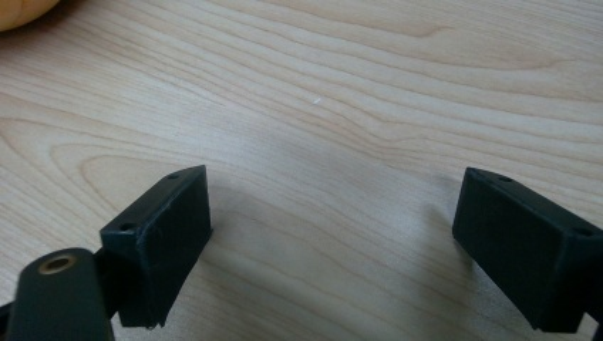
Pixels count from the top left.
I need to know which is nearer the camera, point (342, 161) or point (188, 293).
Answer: Point (188, 293)
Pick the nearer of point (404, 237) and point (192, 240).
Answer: Point (192, 240)
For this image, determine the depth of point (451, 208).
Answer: ~0.105m
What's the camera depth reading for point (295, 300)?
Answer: ~0.092m
